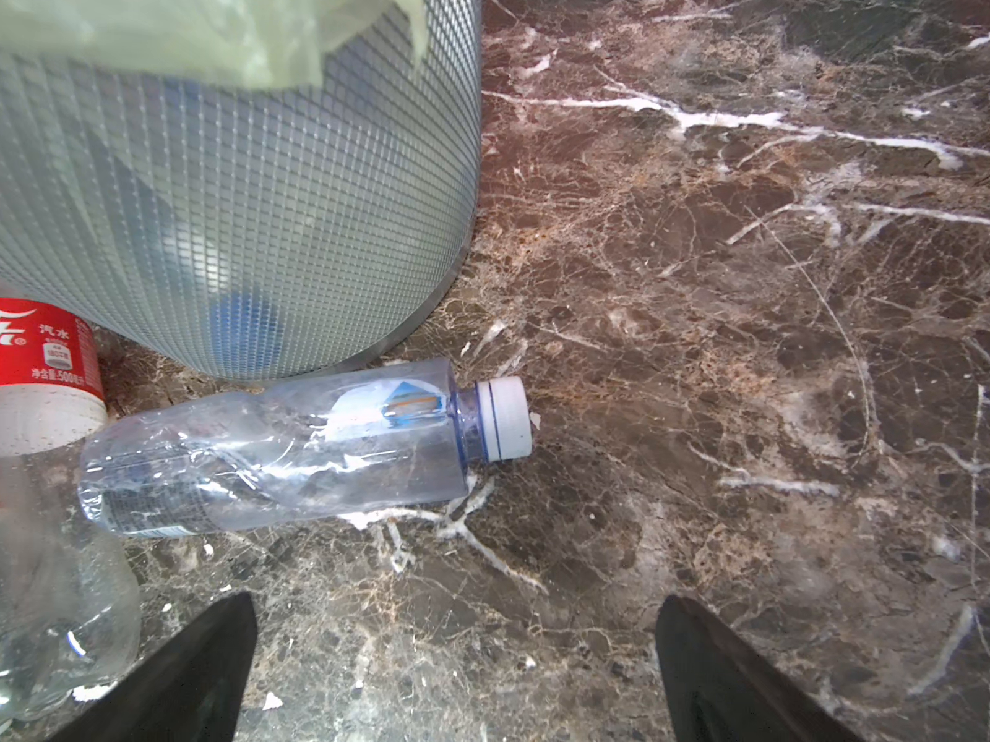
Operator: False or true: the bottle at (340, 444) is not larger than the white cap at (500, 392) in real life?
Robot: false
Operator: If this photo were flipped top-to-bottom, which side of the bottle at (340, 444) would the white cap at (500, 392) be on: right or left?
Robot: right
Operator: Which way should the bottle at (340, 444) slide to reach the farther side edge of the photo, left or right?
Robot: right
